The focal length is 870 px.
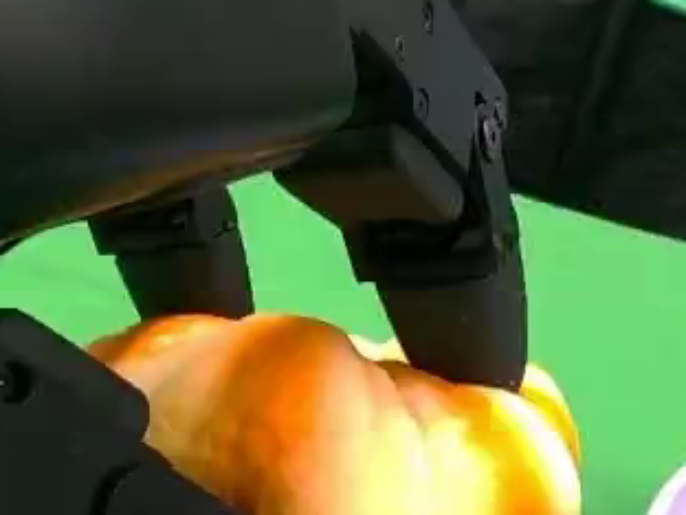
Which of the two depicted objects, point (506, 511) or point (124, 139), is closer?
point (124, 139)

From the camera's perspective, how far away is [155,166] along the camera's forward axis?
0.072 meters

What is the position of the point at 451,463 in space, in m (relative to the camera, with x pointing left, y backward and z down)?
(-0.017, -0.135, 0.033)

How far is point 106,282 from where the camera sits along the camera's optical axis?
0.293 metres

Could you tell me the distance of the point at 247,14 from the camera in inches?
3.10

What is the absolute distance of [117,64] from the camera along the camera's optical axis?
0.068m

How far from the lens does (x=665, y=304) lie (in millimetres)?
361

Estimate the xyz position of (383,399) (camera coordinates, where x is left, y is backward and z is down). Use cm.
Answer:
(-0.6, -13.2, 2.2)

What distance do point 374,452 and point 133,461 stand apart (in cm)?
4.0

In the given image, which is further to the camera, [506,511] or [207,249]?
[207,249]

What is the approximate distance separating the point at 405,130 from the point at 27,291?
193mm

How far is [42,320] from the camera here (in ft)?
0.856

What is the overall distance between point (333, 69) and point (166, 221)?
75mm

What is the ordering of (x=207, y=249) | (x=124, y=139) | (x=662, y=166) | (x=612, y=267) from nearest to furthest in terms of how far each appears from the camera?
1. (x=124, y=139)
2. (x=207, y=249)
3. (x=612, y=267)
4. (x=662, y=166)

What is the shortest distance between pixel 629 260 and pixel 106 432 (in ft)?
1.158

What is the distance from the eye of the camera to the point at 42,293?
0.277 meters

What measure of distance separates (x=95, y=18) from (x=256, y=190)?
34.9 cm

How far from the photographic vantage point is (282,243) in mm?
353

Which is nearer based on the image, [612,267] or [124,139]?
[124,139]

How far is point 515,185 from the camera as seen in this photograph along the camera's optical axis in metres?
0.812

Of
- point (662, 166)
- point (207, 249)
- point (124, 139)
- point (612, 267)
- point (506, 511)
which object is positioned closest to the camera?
point (124, 139)

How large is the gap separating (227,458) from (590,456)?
14.4cm

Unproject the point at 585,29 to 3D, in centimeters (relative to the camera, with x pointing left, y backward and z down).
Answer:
(-20.6, -75.5, -19.2)
